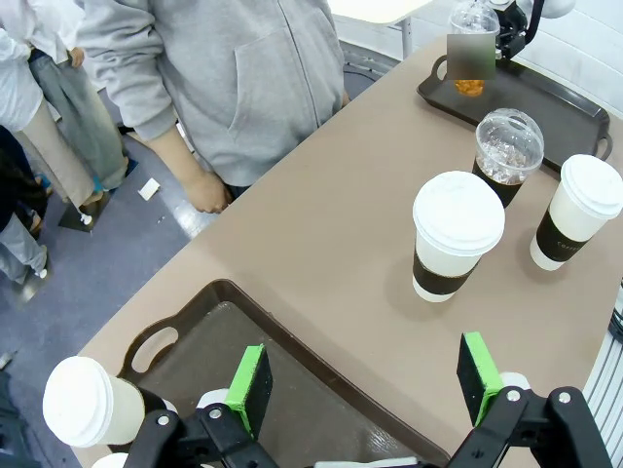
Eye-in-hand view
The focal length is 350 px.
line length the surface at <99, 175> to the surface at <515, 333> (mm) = 2181
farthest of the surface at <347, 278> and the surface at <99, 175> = surface at <99, 175>
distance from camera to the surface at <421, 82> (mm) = 677
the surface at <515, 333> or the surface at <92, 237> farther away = surface at <92, 237>
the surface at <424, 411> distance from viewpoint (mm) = 366
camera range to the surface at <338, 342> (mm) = 427
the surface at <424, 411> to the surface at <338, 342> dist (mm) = 138
